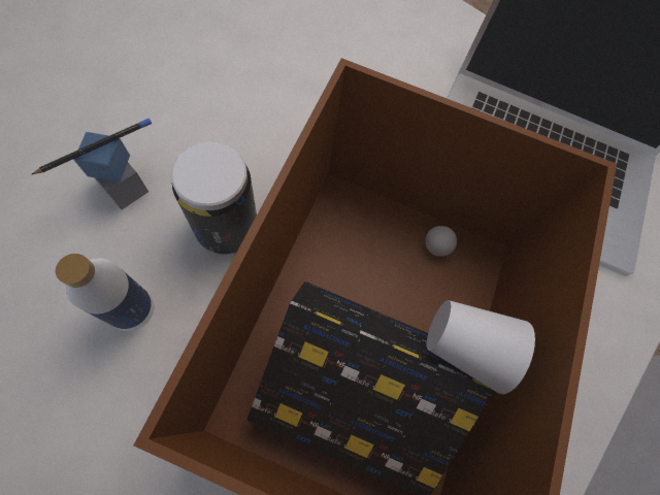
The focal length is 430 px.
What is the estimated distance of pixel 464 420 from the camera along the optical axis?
16.78 inches

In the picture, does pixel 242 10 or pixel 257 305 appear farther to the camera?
pixel 242 10

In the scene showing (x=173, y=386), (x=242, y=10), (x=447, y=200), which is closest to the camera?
(x=173, y=386)

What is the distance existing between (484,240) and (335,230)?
219 mm

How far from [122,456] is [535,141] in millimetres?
569

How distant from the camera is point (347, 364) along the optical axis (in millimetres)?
433

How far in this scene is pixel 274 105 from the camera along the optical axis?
2.274ft

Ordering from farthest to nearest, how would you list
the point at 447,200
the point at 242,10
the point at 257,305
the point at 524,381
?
the point at 242,10 → the point at 447,200 → the point at 257,305 → the point at 524,381

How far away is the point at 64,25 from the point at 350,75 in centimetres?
55.7

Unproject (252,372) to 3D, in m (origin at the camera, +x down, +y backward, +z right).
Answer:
(0.156, -0.538, -0.097)

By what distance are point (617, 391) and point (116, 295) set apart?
0.630 meters

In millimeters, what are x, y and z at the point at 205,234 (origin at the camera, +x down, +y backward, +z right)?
(-16, -531, -152)

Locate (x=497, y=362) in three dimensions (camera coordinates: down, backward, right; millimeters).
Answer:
(102, -386, 149)

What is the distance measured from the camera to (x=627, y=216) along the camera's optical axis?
66.1 centimetres

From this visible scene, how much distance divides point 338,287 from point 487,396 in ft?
0.787

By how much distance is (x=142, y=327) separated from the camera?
1.804ft

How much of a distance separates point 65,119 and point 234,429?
0.517m

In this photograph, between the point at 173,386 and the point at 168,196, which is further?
the point at 168,196

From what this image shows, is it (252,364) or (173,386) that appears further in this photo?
(252,364)

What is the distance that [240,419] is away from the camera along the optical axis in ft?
1.700

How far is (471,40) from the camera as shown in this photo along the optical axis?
0.783 m

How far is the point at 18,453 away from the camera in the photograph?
48.8 centimetres

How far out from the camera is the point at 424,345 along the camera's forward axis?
17.40 inches
